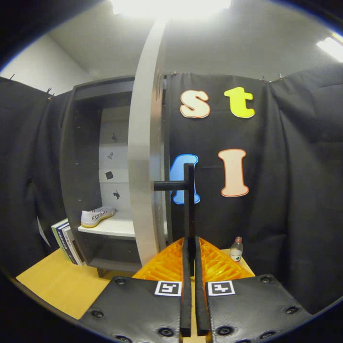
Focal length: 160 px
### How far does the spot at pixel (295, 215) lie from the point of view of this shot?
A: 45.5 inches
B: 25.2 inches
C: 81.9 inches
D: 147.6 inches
B: 25.2 inches

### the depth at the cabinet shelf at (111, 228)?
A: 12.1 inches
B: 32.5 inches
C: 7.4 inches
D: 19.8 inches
D: 19.8 inches

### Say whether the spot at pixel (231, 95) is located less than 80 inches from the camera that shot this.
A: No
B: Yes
B: Yes

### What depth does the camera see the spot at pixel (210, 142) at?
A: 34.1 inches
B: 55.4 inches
A: 34.1 inches

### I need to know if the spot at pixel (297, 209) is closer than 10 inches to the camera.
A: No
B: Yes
A: No

